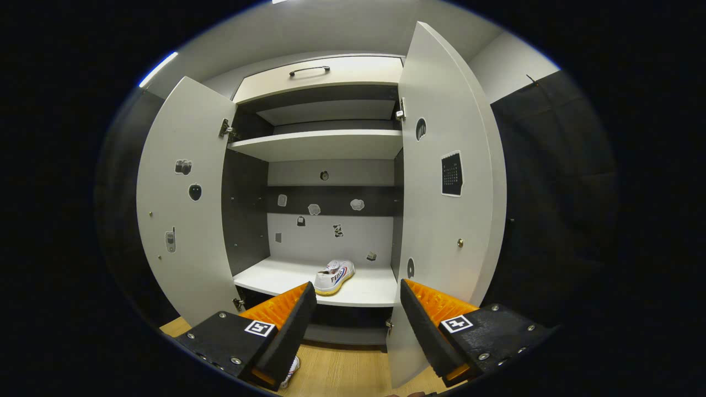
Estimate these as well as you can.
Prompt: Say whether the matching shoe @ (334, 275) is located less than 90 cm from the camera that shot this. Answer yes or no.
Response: Yes.

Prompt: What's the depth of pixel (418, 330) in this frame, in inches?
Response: 3 in.

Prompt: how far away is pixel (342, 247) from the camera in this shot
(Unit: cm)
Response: 66 cm.

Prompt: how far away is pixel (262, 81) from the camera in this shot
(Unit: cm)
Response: 36 cm.

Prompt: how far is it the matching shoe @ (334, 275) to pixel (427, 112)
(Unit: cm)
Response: 48 cm.

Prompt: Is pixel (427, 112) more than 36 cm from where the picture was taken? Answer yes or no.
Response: No.

